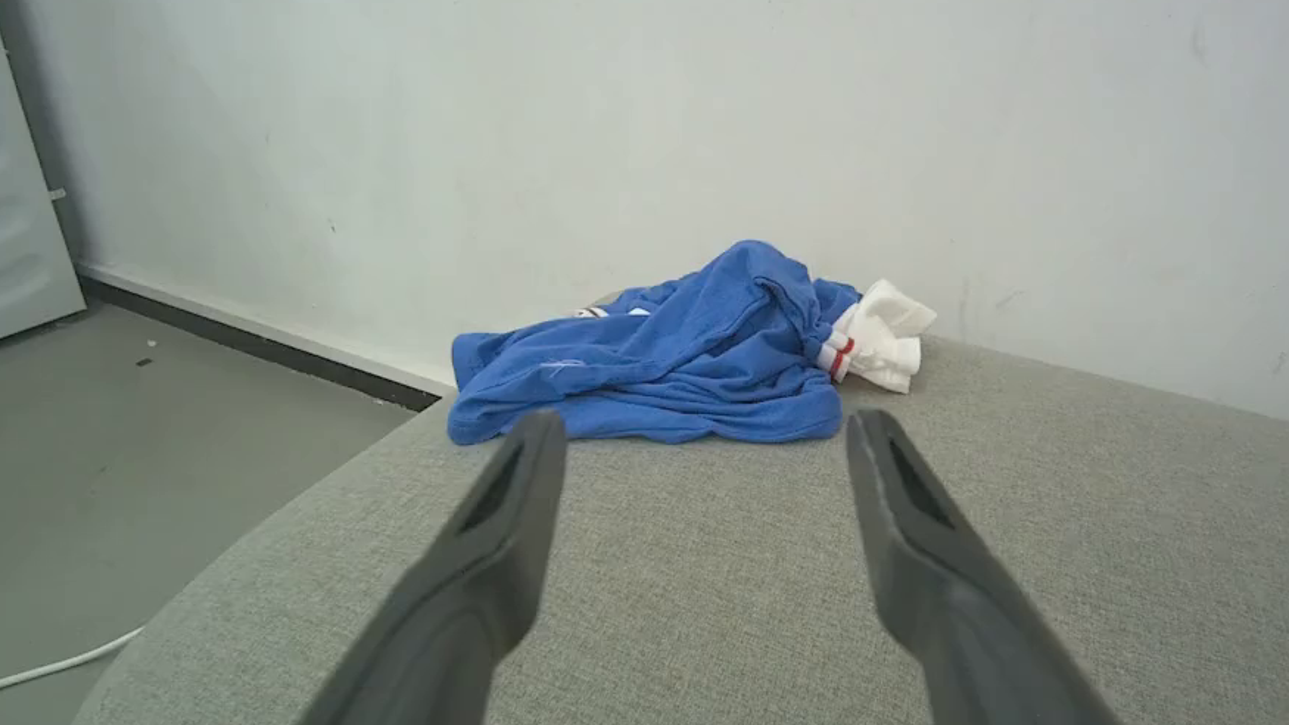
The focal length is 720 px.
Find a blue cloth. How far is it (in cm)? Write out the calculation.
Pixel: (687, 372)
Opposite edges: (453, 346), (827, 340)
Size in the image = sqrt((827 - 453)**2 + (346 - 340)**2) = 374 px
Actual size ~ 23.2 cm
Depth = focal length * actual size / size in the image = 720 * 23.2 / 374 = 44.7 cm
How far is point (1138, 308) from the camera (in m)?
0.64
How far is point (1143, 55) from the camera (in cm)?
55.5
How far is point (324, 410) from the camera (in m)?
1.14
